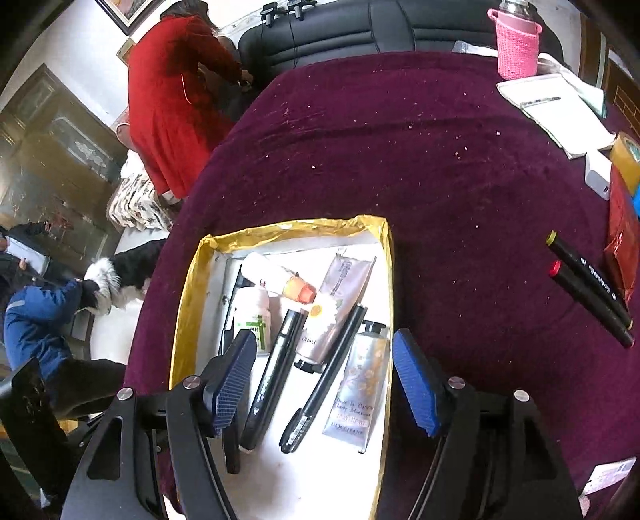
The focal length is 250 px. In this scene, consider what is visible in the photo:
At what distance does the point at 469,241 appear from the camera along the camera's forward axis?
7.18 inches

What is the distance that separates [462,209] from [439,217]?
1.00 inches

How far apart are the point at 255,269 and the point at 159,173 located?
0.927 m

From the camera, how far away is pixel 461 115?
23.4 centimetres

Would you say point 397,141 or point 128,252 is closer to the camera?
point 397,141

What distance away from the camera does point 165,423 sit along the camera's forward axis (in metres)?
0.062

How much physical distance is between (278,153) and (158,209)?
1.483 metres

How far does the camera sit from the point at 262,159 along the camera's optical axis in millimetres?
317

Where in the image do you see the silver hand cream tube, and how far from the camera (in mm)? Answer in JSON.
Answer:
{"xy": [358, 380], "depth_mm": 157}

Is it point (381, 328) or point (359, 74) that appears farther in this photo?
point (359, 74)

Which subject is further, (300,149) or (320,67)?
(320,67)

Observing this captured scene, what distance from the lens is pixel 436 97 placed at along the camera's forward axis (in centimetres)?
26.0

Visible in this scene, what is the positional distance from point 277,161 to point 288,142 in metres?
0.040

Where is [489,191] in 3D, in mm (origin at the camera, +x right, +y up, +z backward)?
(165, 77, -189)

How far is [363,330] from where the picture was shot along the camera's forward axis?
7.12 inches

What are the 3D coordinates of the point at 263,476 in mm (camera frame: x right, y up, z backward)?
(-52, -185, -158)

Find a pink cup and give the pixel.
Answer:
(516, 44)

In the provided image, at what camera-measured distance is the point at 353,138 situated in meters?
0.274

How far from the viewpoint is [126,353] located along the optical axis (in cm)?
128.8
